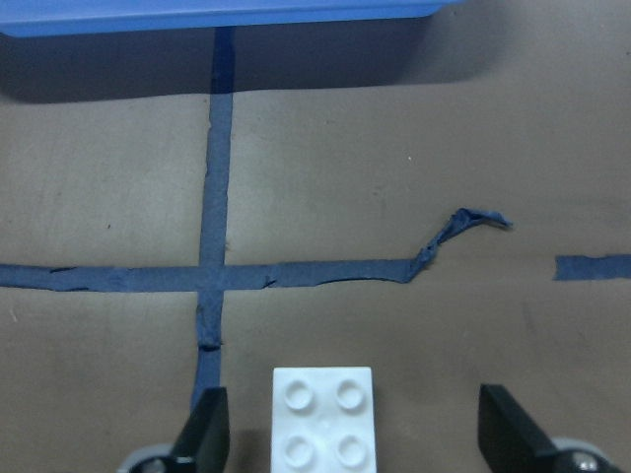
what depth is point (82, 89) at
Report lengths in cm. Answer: 21.1 centimetres
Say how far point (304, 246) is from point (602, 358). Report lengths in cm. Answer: 11.9 centimetres
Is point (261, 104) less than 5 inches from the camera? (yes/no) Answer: no
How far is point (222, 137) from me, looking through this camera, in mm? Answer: 202 millimetres
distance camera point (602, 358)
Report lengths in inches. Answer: 6.6 inches
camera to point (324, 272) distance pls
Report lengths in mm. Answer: 181 millimetres
